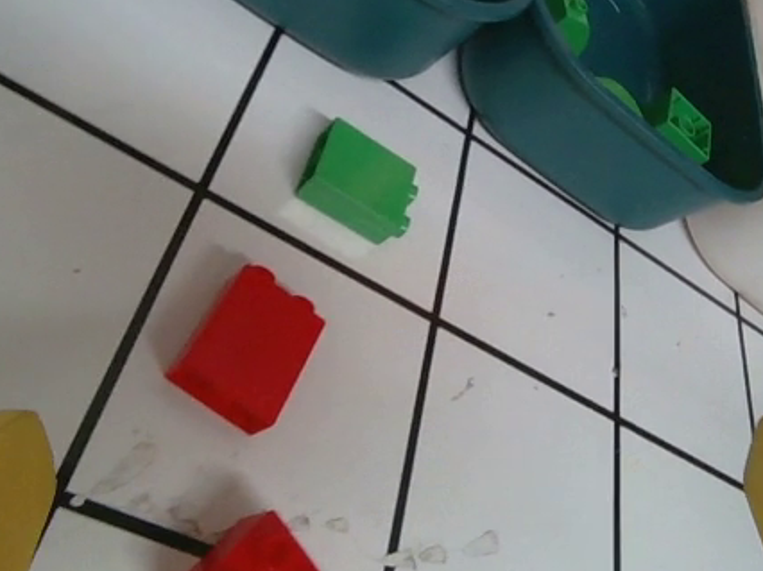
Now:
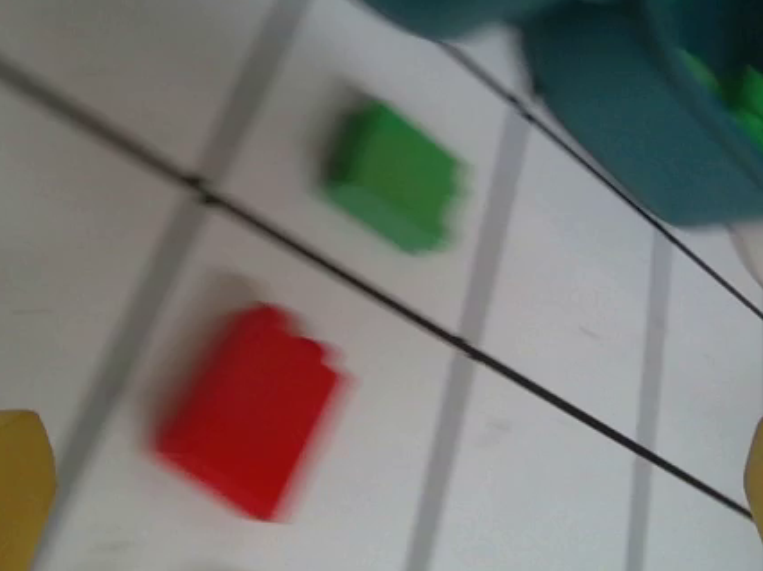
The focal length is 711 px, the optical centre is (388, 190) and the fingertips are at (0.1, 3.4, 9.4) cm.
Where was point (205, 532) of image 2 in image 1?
[212, 441]
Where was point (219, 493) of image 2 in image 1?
[222, 409]
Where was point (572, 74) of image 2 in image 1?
[501, 96]
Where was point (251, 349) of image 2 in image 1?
[244, 293]
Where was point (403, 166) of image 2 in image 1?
[357, 165]
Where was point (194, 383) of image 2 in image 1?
[199, 323]
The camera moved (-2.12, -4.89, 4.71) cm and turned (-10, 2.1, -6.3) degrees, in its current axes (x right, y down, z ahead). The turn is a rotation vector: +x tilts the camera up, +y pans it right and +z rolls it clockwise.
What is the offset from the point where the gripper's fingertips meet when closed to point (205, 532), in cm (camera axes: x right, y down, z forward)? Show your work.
In image 1: (212, 441)
Lens distortion: small
Without the rotation = (212, 441) rotated by (10, -2.1, 6.3) degrees = (173, 289)
Disparity in y = 289 − 532 = -243 px
Pixels from centre = 289 − 190 = 99 px
Depth = (focal length × move down − pixels from centre × move ahead) ÷ disparity = (711 × (-4.89) − 99 × 4.71) ÷ (-243) = (-3476.79 − 466.29) ÷ (-243) = -3943.08 ÷ (-243) = 16.2 cm
Right of the camera = (x − centre x) × depth ÷ focal length = (205 − 388) × 16.2 ÷ 711 = -4.2 cm
Down from the camera = (y − centre y) × depth ÷ focal length = (532 − 190) × 16.2 ÷ 711 = 7.8 cm
Offset = (right, down, depth) − fingertips = (-4.2, 7.8, 16.2) − (0.1, 3.4, 9.4) = (-4.3, 4.4, 6.8) cm
If I closed now, would that point be between the fingertips? no
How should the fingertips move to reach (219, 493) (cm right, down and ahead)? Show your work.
In image 1: (222, 409)
Lens distortion: small
Without the rotation = (222, 409) rotated by (10, -2.1, 6.3) degrees = (185, 260)
Disparity in y = 260 − 493 = -233 px
Pixels from centre = 260 − 190 = 70 px
Depth = (focal length × move down − pixels from centre × move ahead) ÷ disparity = (711 × (-4.89) − 70 × 4.71) ÷ (-233) = (-3476.79 − 329.7) ÷ (-233) = -3806.49 ÷ (-233) = 16.3 cm
Right of the camera = (x − centre x) × depth ÷ focal length = (219 − 388) × 16.3 ÷ 711 = -3.9 cm
Down from the camera = (y − centre y) × depth ÷ focal length = (493 − 190) × 16.3 ÷ 711 = 6.9 cm
Offset = (right, down, depth) − fingertips = (-3.9, 6.9, 16.3) − (0.1, 3.4, 9.4) = (-4.0, 3.5, 6.9) cm
If I closed now, would that point be between the fingertips? no
